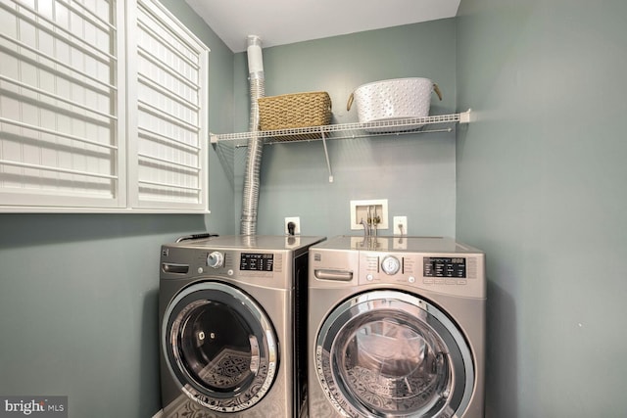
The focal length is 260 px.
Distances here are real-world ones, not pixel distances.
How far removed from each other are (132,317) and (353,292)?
3.37 ft

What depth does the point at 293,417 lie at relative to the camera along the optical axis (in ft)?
3.70

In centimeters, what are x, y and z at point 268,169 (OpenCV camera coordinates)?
(-34, -30, 200)

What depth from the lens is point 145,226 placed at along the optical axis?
4.26 feet

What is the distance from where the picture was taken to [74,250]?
99cm

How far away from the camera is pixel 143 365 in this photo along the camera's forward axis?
1.27 metres

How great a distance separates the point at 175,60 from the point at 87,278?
3.91ft

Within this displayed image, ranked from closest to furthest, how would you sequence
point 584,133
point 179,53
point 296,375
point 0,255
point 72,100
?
point 584,133 → point 0,255 → point 72,100 → point 296,375 → point 179,53

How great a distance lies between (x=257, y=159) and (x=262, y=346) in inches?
48.2

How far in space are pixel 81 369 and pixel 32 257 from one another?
1.56 feet

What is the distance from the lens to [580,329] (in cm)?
62

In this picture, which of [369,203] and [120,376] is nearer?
[120,376]

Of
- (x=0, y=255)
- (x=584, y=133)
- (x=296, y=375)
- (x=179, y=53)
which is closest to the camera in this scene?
(x=584, y=133)

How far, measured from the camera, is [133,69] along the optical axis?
3.84 ft

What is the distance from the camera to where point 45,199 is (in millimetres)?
864

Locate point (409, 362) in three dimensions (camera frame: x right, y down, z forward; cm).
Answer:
(39, 62, 107)

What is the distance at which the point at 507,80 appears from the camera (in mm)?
966

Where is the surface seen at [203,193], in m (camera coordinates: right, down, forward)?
(-0.69, -0.10, 1.64)

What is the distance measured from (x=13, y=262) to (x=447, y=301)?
4.77 feet

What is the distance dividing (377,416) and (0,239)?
1437 mm

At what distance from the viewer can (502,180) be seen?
1.03 metres

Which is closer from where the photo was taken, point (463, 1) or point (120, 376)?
point (120, 376)

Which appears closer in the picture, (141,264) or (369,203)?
(141,264)
